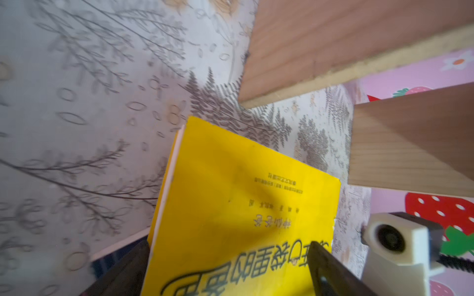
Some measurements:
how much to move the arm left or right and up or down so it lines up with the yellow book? 1.1 centimeters right / 1.2 centimeters up
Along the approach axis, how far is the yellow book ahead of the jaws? About 2.1 centimeters
